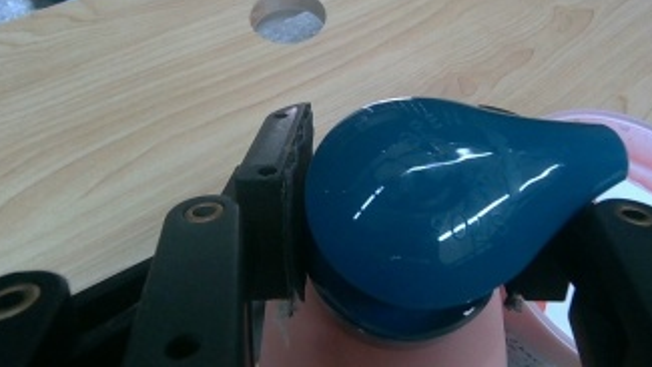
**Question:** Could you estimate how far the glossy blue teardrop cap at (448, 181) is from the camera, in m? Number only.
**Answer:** 0.073

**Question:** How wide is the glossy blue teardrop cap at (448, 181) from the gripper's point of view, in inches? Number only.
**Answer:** 1.8

